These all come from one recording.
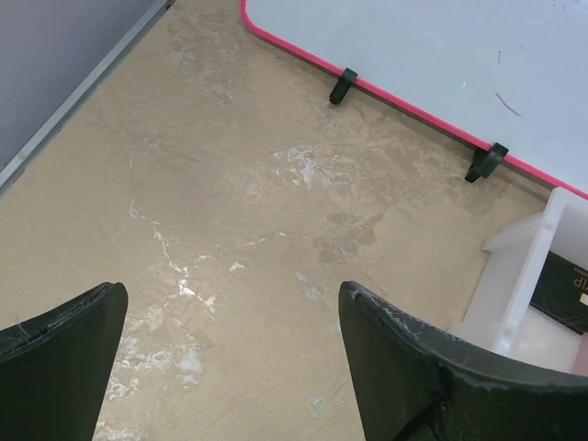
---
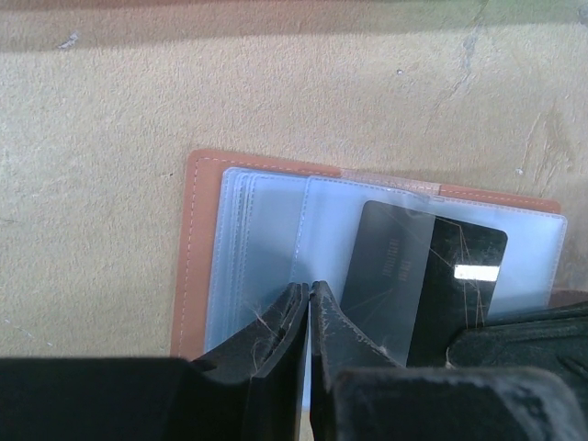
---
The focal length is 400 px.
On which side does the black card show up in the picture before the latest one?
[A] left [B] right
B

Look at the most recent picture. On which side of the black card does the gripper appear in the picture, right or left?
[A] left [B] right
A

